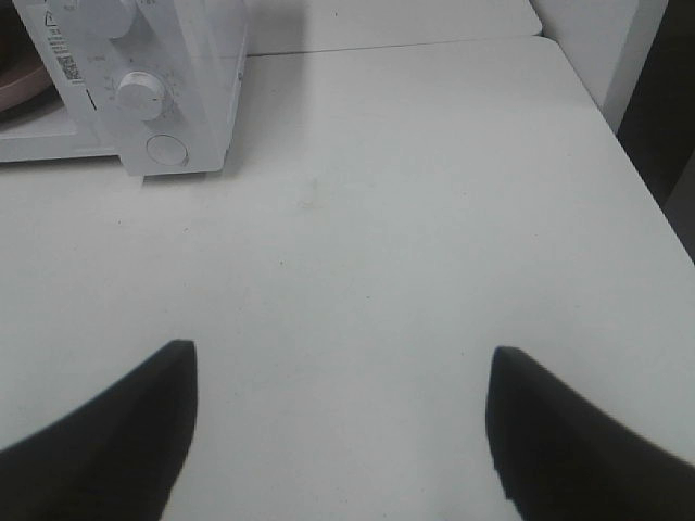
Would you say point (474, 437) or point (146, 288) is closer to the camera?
point (474, 437)

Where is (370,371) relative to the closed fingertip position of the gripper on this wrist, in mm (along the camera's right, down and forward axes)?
(16, 63, 266)

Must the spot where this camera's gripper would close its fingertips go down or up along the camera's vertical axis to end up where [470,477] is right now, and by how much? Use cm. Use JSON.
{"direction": "down", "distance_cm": 11.4}

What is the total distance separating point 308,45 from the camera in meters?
0.706

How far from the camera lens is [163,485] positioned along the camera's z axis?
0.324 ft

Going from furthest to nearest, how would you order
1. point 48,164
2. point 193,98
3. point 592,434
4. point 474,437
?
point 48,164
point 193,98
point 474,437
point 592,434

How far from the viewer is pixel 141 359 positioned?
1.333 feet

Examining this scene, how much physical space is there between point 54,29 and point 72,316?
22.3cm

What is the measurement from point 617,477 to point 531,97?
58.8 centimetres

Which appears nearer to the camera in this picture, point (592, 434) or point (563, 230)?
point (592, 434)

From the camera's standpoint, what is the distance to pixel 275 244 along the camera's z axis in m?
0.475

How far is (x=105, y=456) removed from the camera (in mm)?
72

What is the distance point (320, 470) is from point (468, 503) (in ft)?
0.300

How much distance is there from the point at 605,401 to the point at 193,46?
41.1cm

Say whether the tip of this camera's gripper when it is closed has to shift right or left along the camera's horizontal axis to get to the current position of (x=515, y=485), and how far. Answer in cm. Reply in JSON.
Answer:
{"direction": "right", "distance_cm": 3.3}

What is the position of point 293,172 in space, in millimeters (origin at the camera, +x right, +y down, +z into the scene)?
(-54, -68, 540)

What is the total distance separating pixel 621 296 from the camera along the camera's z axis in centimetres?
42.1

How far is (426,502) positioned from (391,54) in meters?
0.524

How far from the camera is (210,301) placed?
43.9cm

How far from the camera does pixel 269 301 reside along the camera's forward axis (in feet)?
1.426

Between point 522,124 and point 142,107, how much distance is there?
1.227ft

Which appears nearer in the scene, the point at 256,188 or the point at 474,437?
the point at 474,437

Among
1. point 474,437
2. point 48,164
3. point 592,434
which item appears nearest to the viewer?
point 592,434

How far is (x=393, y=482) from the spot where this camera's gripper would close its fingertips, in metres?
0.247

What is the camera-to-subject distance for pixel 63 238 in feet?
1.631

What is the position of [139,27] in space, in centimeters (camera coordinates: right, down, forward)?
(-15.9, -16.3, 41.9)

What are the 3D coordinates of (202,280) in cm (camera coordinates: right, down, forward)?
(-12.1, 3.4, 45.4)
